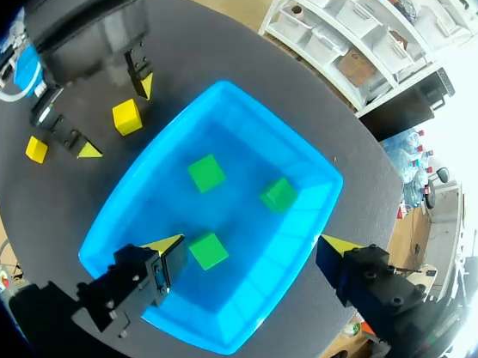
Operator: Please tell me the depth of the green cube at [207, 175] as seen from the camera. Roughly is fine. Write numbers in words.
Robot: Seven inches.
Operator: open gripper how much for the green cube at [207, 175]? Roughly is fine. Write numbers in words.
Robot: One inch.
